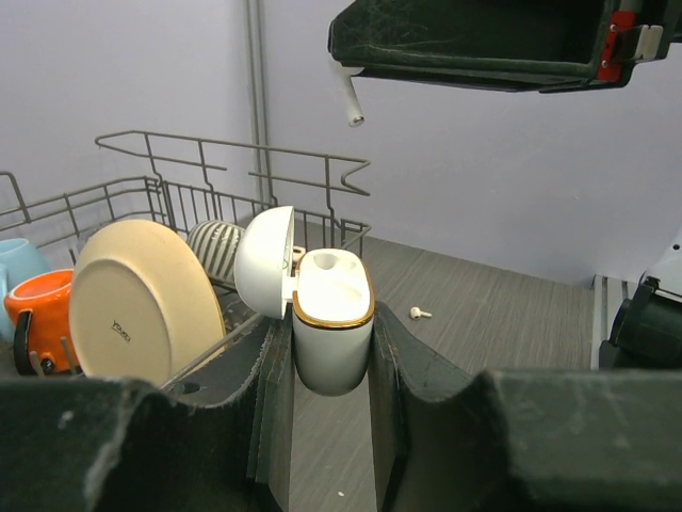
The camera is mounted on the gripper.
Give the depth of point (248, 491) relative to the camera. Reply in plain English.
Answer:
7.1 centimeters, roughly.
Along the viewing direction, how far away is the white charging case at (331, 320)? Reply in plain English.
Answer:
It's 10.6 centimeters away.
Kindly provide the distance between the white charging case at (331, 320) and point (112, 120). Reply in plain English.
Answer:
About 70.0 centimeters, straight-line.
is point (354, 277) behind point (327, 446) depth-wise
Answer:
no
Is point (357, 47) at less than 10 centimeters from the camera?
Answer:
no
